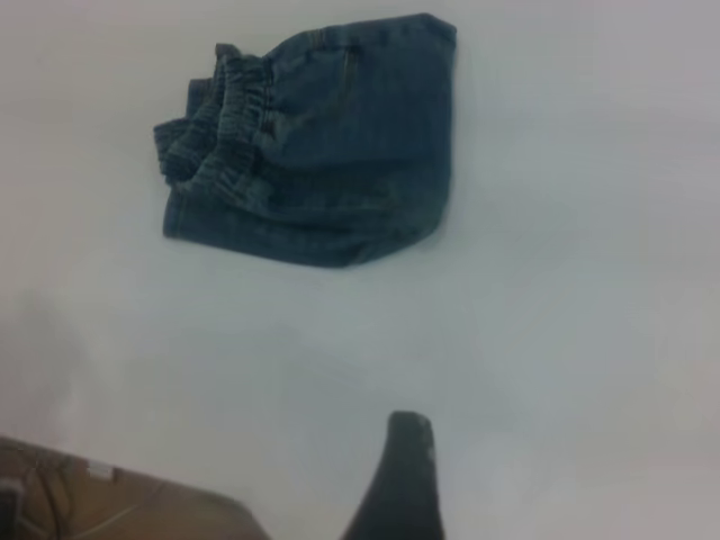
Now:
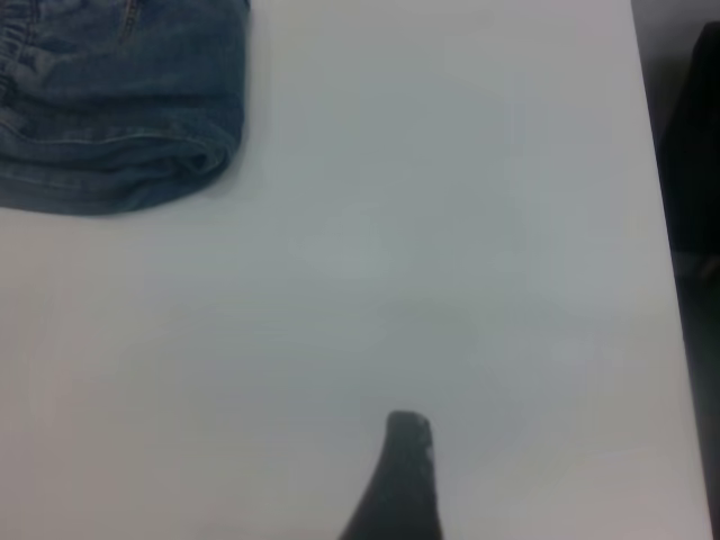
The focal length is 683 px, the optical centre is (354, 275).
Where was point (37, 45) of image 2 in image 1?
[274, 110]
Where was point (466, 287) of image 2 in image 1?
[659, 347]
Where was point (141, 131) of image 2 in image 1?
[365, 200]
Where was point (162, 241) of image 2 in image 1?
[384, 291]
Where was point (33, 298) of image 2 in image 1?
[288, 340]
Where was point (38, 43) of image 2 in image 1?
[275, 107]
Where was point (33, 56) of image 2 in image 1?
[272, 123]
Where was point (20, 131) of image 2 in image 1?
[270, 198]
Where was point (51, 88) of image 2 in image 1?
[290, 156]
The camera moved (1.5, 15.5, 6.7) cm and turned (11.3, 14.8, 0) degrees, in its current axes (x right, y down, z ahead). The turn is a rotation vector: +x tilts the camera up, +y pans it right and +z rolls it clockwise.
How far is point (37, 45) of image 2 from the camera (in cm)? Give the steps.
Same point in image 1: (274, 110)
Lens distortion: small
With the camera's turn undone = (274, 110) rotated by (-11.3, -14.8, 0) degrees = (90, 242)
Parallax in y = 242 - 45 = 197 px
Pixels from centre = 242 - 275 = -33 px
Depth = (focal length · move down - pixels from centre · move ahead) / parallax = (683 · 15.5 - (-33) · 6.7) / 197 = (10586.5 - (-221.1)) / 197 = 10807.6 / 197 = 54.9 cm
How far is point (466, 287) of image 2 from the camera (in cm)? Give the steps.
Same point in image 1: (659, 347)
Lens distortion: small
With the camera's turn undone = (659, 347) rotated by (-11.3, -14.8, 0) degrees = (473, 477)
Parallax in y = 477 - 287 = 190 px
Pixels from centre = 477 - 275 = 202 px
Depth = (focal length · move down - pixels from centre · move ahead) / parallax = (683 · 15.5 - 202 · 6.7) / 190 = (10586.5 - 1353.4) / 190 = 9233.1 / 190 = 48.6 cm
